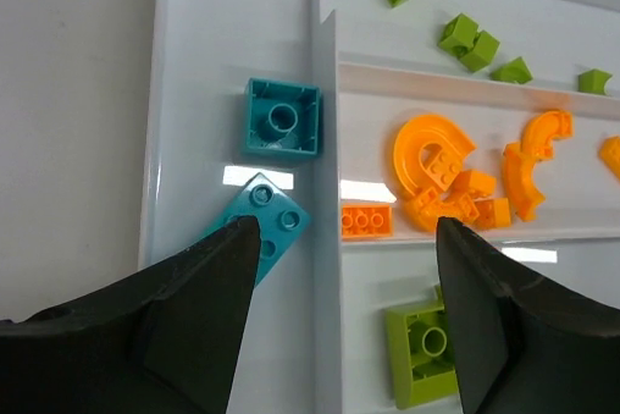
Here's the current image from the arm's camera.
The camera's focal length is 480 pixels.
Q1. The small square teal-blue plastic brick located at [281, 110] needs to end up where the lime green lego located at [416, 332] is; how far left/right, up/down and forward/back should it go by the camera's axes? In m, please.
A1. Right by 0.062 meters, then down by 0.102 meters, then forward by 0.008 meters.

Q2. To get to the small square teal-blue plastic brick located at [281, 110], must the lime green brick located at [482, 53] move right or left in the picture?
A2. Left.

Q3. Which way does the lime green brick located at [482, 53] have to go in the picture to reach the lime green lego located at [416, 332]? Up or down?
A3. Down.

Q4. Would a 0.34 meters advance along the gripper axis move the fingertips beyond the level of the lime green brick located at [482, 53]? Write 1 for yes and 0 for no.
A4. 1

